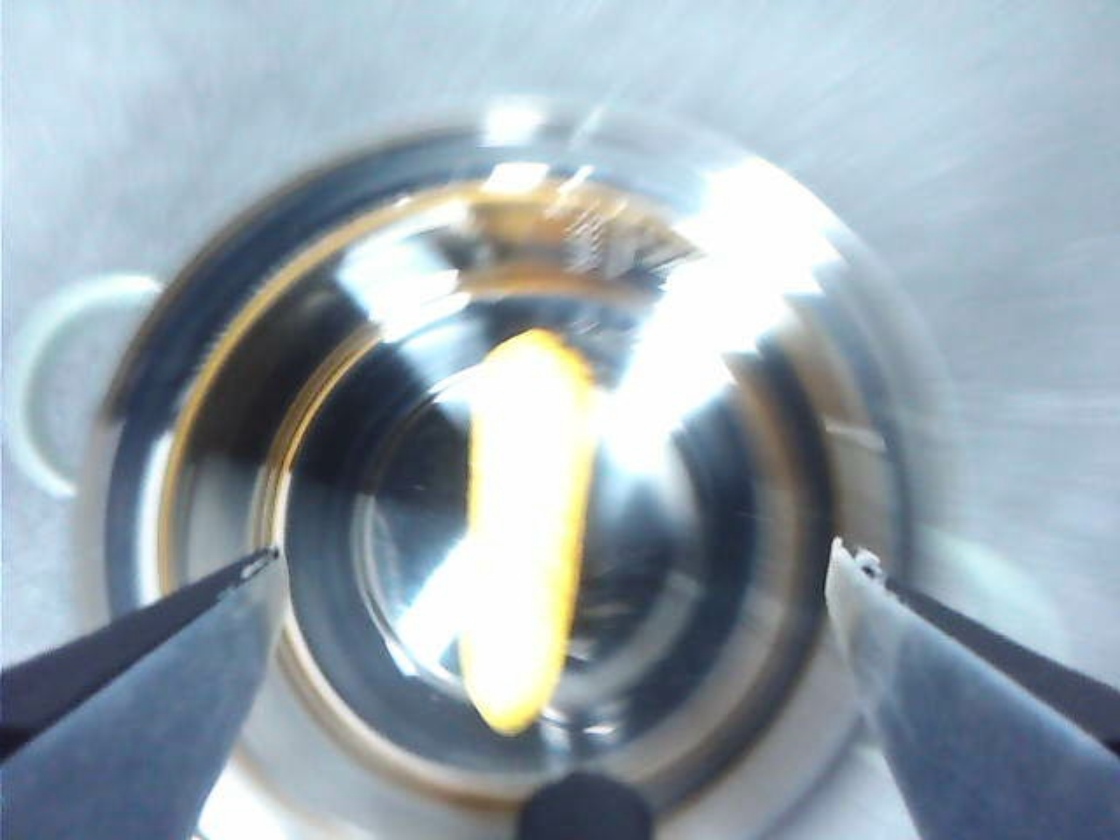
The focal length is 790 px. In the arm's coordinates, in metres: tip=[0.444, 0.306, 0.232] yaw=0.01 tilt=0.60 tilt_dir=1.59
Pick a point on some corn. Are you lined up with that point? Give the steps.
Corn: pixel (525, 525)
Going straight down, the gripper lands at: (572, 586)
Offset right in the picture: about -0.015 m
Offset up in the picture: about 0.019 m
Picture right, in the arm's axes = (cos(yaw), sin(yaw)) = (cos(0.01), sin(0.01)) = (1.000, 0.010)
Picture up, in the arm's axes = (-sin(yaw), cos(yaw)) = (-0.010, 1.000)
Move = offset right * picture right + offset up * picture up = -0.015 * (1.000, 0.010) + 0.019 * (-0.010, 1.000) = (-0.015, 0.019) m
Goal = tip + move = (0.444, 0.306) + (-0.015, 0.019) = (0.429, 0.325) m
Distance to move = sqrt((-0.015)^2 + 0.019^2) = 0.024 m
Lined up (within 0.02 m)? 0.024 >= 0.02, so no
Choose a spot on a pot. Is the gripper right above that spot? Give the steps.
Pot: pixel (674, 464)
Going straight down, the gripper lands at: (572, 586)
Offset right in the picture: about 0.040 m
Offset up in the picture: about 0.049 m
Picture right, in the arm's axes = (cos(yaw), sin(yaw)) = (cos(0.01), sin(0.01)) = (1.000, 0.010)
Picture up, in the arm's axes = (-sin(yaw), cos(yaw)) = (-0.010, 1.000)
Move = offset right * picture right + offset up * picture up = 0.040 * (1.000, 0.010) + 0.049 * (-0.010, 1.000) = (0.040, 0.049) m
Goal = tip + move = (0.444, 0.306) + (0.040, 0.049) = (0.484, 0.355) m
Distance to move = sqrt(0.040^2 + 0.049^2) = 0.063 m
Lined up (within 0.02 m)? 0.063 >= 0.02, so no
